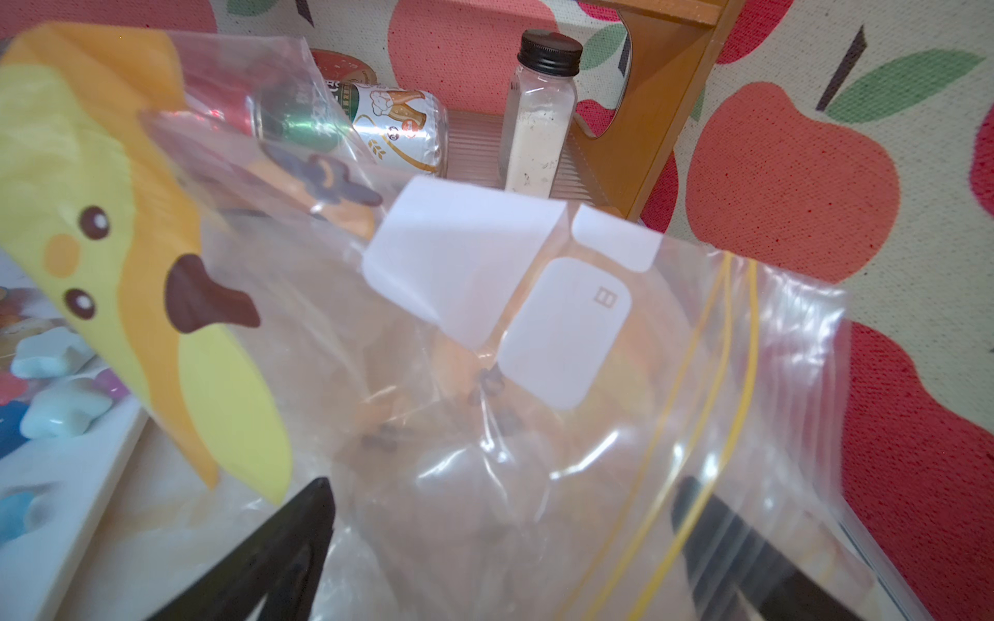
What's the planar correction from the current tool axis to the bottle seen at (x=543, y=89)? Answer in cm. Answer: Right 2.8cm and up 10.2cm
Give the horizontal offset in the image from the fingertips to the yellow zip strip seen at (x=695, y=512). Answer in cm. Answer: Right 4.9cm
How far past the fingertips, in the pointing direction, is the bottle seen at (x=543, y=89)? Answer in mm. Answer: 209mm
